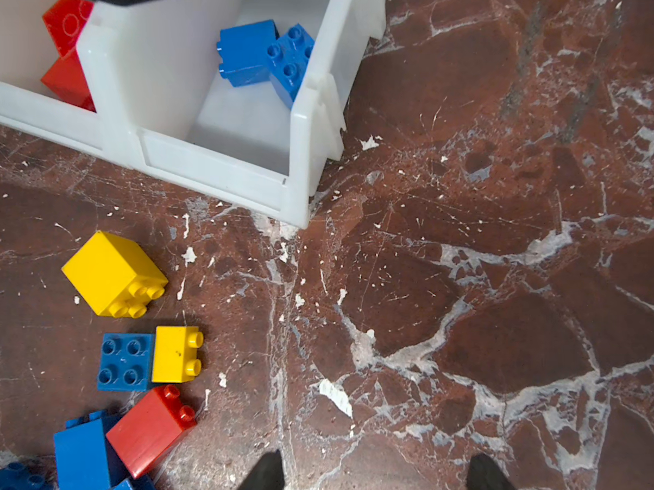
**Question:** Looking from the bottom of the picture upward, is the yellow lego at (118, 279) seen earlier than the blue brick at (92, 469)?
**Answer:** no

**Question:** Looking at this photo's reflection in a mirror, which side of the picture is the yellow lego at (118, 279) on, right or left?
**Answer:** right

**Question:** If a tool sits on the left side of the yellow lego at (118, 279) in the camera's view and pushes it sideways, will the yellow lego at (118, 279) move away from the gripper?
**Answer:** no

